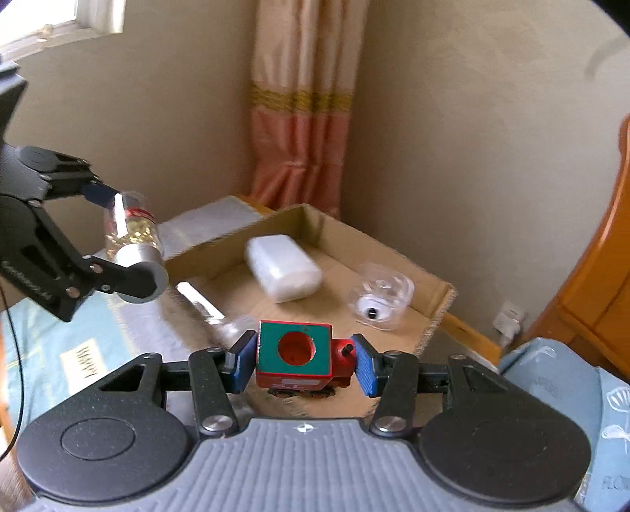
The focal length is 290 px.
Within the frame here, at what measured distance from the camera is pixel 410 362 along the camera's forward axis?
0.290 feet

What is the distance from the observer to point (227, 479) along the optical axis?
40 millimetres

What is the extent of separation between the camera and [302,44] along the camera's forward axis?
1.578ft

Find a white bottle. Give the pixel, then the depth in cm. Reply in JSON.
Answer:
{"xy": [281, 267], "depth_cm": 33.6}

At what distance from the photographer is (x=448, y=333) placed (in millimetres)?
369

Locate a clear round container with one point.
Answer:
(381, 301)

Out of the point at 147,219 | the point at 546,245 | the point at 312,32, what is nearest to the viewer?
the point at 147,219

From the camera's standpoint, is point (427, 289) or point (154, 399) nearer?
point (154, 399)

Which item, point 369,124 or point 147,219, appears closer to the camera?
point 147,219

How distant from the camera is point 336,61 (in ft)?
1.84

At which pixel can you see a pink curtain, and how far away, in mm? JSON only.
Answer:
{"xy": [302, 130], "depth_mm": 625}

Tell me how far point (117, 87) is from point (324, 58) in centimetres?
45.3

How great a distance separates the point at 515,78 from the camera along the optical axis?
1.560 ft

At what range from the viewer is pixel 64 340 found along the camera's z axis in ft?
0.89

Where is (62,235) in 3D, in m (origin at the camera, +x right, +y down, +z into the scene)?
(-0.138, -0.020, 0.124)

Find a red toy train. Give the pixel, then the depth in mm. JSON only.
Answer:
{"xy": [295, 355], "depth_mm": 127}

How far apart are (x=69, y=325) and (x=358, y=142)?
91.4 cm

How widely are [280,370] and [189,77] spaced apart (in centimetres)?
67.0

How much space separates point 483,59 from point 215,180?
2.647 ft

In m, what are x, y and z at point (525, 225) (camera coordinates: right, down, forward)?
(0.608, -0.124, 0.633)

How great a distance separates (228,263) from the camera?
37.2 centimetres
